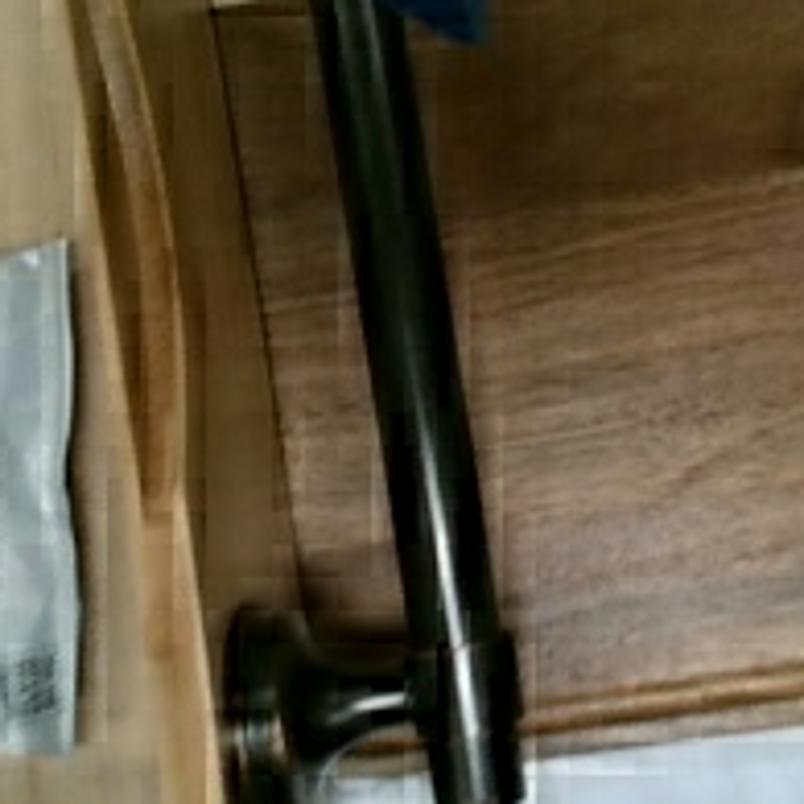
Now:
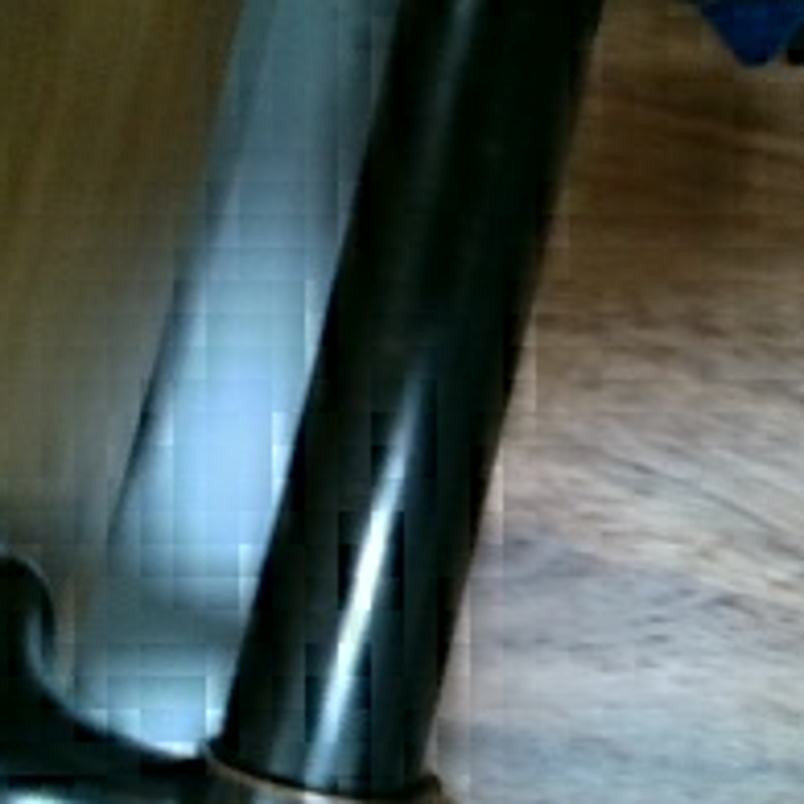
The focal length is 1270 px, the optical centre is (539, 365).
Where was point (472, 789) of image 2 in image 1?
hidden
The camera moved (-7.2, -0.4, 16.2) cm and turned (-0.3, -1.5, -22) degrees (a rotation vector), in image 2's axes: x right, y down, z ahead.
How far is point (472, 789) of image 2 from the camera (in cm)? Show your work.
In image 1: hidden, so can't triangulate
Estimated depth ≈ 19.3 cm
